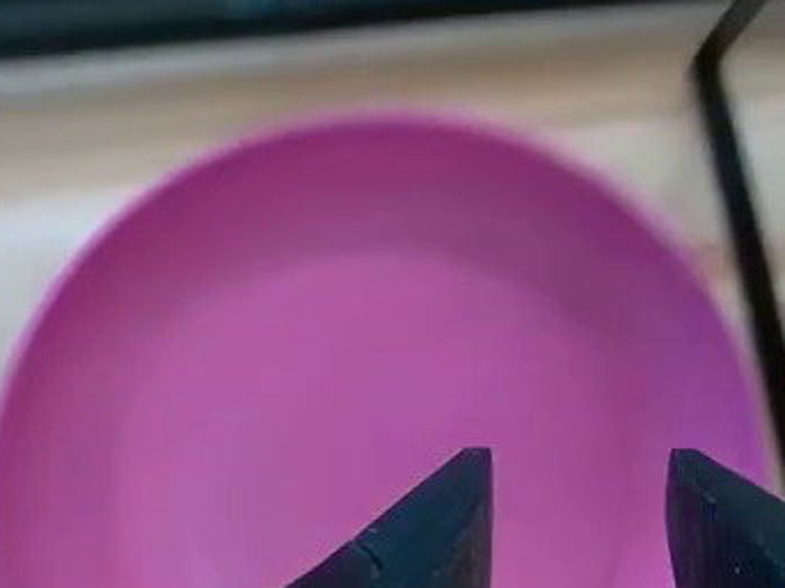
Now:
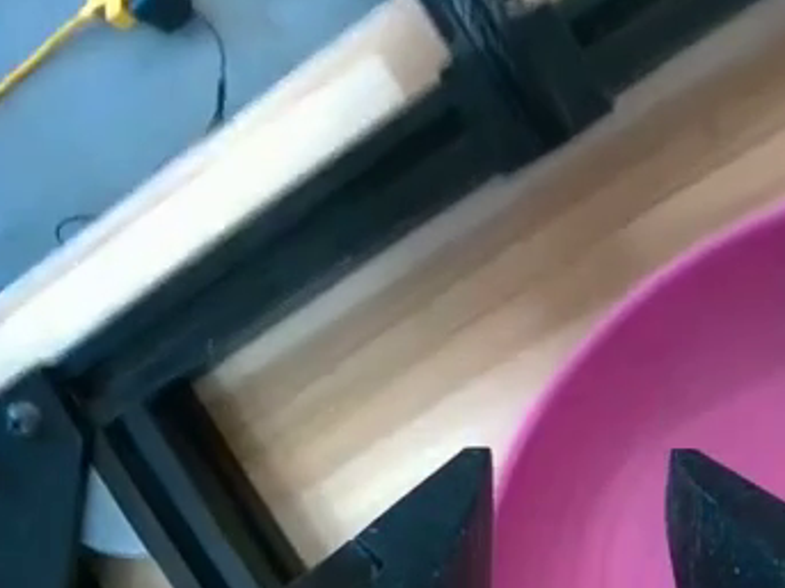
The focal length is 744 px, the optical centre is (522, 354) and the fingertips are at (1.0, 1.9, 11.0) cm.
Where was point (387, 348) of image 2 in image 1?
[85, 128]
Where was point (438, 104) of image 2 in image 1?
out of view
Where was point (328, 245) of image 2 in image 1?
[64, 21]
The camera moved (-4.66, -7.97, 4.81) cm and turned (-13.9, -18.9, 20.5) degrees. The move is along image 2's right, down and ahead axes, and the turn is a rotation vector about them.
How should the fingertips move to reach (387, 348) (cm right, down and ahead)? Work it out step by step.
Match in image 1: (85, 128)
Lens distortion: small
Corrected for the turn = (85, 128) rotated by (13.9, 18.9, -20.5) degrees = (271, 86)
Disparity in y = 86 - 348 = -262 px
Pixels from centre = 86 - 354 = -268 px
Depth = (focal length * move down - pixels from centre * move ahead) / disparity = (744 * (-7.97) - (-268) * 4.81) / (-262) = (-5929.68 - (-1289.08)) / (-262) = -4640.6 / (-262) = 17.7 cm
Right of the camera = (x - centre x) * depth / focal length = (387 - 522) * 17.7 / 744 = -3.2 cm
Down from the camera = (y - centre y) * depth / focal length = (348 - 354) * 17.7 / 744 = -0.1 cm
From the fingertips = (right, down, depth) - fingertips = (-3.2, -0.1, 17.7) - (1.0, 1.9, 11.0) = (-4.2, -2.0, 6.7) cm
If I closed now, would that point be between the fingertips? no
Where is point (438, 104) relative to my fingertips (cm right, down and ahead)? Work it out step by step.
Match in image 1: out of view, so can't triangulate
Depth ~ 14.8 cm
Right of the camera = (x - centre x) * depth / focal length = (438 - 522) * 14.8 / 744 = -1.7 cm
Down from the camera = (y - centre y) * depth / focal length = (104 - 354) * 14.8 / 744 = -5.0 cm
From the fingertips = (right, down, depth) - fingertips = (-1.7, -5.0, 14.8) - (1.0, 1.9, 11.0) = (-2.7, -6.9, 3.8) cm
If I closed now, would that point be between the fingertips? no
